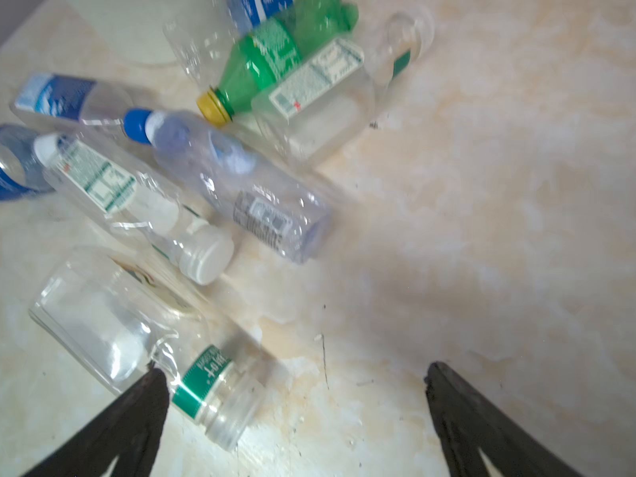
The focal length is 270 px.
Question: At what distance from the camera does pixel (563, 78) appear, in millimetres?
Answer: Close to 244 millimetres.

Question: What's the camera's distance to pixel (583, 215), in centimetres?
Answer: That's 21.4 centimetres.

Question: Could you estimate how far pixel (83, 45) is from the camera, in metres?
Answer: It's about 0.320 metres away.

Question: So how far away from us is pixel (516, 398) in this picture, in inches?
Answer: Maybe 7.4 inches.

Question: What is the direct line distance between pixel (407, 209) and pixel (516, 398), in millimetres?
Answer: Straight line: 136 millimetres.

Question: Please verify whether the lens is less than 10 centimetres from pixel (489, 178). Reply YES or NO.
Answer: NO

